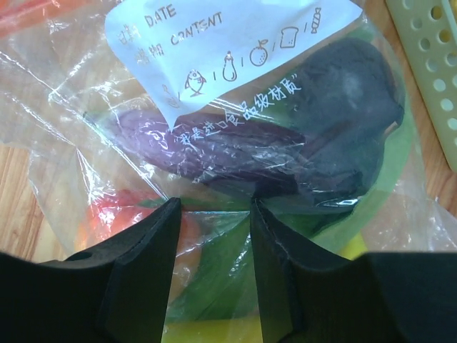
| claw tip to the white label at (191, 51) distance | 77 millimetres |
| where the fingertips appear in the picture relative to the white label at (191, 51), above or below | below |
